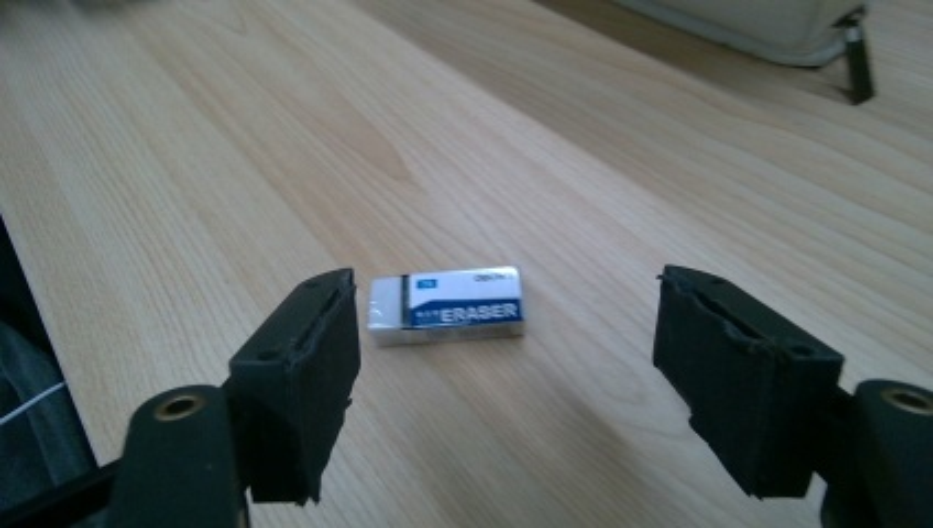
Query: Please, the length of the white eraser?
Result: About 1.7 inches, I think.
Query: What does the white eraser measure across?
Result: That'd be about 0.8 inches.
Query: depth from camera for the white eraser
Result: The white eraser sits about 5.3 inches away.
